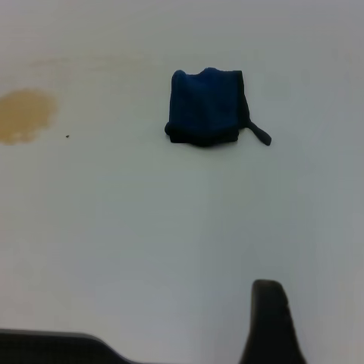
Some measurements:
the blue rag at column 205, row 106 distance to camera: 58.5 centimeters.
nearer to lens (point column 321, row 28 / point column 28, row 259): Point column 28, row 259.
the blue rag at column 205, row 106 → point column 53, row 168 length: 20.5 centimeters.
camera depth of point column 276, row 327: 10.0 centimeters.
